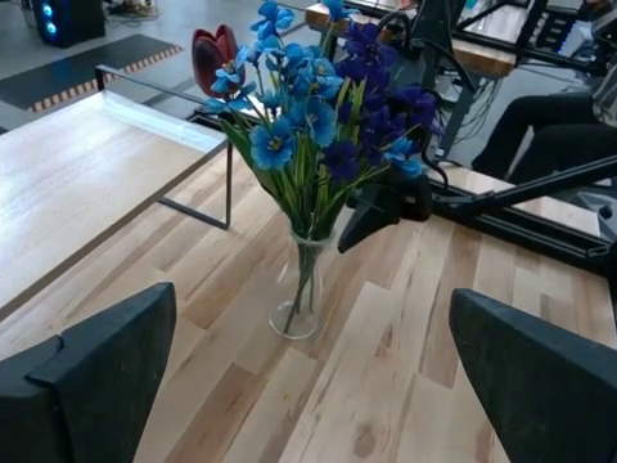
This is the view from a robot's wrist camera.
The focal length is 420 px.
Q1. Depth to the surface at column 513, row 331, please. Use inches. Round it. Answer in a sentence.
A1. Measured from the camera, the surface at column 513, row 331 is 3 in away.

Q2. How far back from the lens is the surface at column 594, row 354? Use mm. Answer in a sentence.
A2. In this image, the depth of the surface at column 594, row 354 is roughly 75 mm.

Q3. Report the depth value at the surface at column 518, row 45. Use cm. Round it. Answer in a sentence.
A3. The range from the camera to the surface at column 518, row 45 is 161 cm.

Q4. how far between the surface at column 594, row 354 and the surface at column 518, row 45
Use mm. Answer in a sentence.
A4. The surface at column 594, row 354 and the surface at column 518, row 45 sit about 1845 mm from each other.

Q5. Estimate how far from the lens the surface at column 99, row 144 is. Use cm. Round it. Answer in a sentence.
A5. The z-distance from the camera to the surface at column 99, row 144 is 44 cm.

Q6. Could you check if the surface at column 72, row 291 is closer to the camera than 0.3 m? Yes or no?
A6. No

